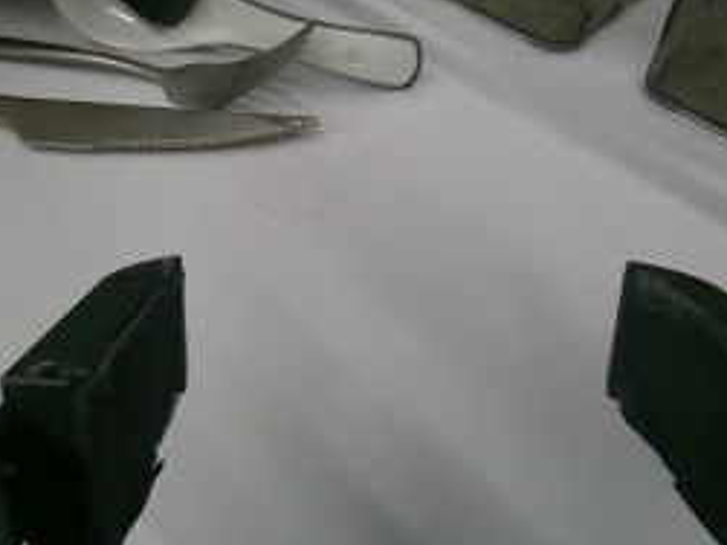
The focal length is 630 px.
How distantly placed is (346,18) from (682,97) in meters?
0.118

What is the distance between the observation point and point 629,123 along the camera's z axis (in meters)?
0.193

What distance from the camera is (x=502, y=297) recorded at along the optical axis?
161 mm

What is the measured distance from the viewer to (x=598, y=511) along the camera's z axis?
13.0 centimetres

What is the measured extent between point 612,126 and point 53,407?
0.179m

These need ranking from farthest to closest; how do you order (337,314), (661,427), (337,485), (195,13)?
(195,13), (337,314), (337,485), (661,427)

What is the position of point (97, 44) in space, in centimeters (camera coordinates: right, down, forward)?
(-10.3, -8.8, 23.4)

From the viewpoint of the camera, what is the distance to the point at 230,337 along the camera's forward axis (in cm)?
15.8

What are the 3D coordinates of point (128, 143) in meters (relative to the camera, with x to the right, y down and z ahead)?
(-0.075, -0.041, 0.196)

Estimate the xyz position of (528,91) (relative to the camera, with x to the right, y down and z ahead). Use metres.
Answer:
(0.053, -0.059, 0.204)

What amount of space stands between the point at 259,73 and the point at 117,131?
0.166 feet

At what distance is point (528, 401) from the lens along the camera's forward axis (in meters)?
0.144

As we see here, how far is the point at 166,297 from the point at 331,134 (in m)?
0.123

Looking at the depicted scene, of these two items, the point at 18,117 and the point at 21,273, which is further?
the point at 18,117

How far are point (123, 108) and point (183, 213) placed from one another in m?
0.052

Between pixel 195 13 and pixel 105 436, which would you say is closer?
pixel 105 436

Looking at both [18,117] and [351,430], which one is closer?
[351,430]

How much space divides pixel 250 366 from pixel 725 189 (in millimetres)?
137

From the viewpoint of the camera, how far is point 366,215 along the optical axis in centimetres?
17.8

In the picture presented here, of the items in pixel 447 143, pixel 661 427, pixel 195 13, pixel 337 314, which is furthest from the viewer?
pixel 195 13

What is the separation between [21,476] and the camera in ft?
0.207

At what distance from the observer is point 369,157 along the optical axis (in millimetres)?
191

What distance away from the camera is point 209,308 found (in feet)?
0.535
